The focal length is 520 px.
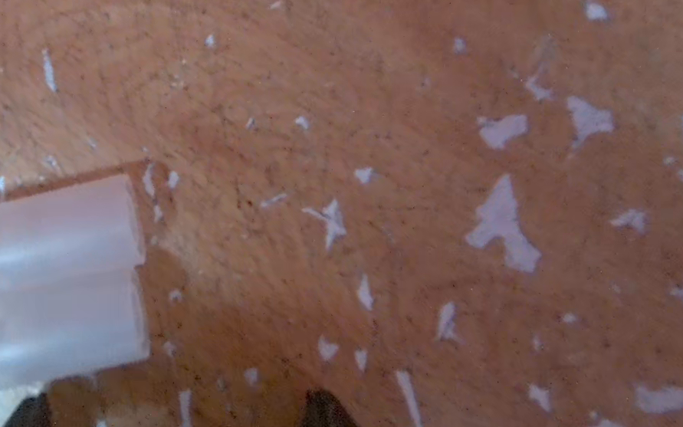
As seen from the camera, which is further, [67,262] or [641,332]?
[641,332]

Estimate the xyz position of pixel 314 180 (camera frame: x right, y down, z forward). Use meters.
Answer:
(-0.006, -0.006, 0.102)

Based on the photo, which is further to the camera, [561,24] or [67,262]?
[561,24]

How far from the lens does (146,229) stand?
0.095m

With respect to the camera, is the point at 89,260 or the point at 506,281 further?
the point at 506,281

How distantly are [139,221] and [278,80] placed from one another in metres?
0.037

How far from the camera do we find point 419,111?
0.106m

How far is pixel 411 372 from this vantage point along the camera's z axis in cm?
11.2

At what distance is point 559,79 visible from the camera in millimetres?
113

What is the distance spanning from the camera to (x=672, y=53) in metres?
0.118

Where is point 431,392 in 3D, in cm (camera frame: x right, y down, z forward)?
(1.4, 3.1, 11.4)

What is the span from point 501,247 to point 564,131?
24 mm

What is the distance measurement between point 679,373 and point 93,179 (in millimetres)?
115

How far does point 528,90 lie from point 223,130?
58 mm

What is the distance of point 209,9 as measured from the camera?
93 millimetres

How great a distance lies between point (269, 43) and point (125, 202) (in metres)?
0.040

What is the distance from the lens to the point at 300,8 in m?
0.098

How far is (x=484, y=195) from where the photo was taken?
0.112 meters

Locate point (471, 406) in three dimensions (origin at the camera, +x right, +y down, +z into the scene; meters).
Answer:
(0.021, 0.033, 0.116)

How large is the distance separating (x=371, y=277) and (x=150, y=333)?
4.4cm

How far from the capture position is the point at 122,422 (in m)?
0.098
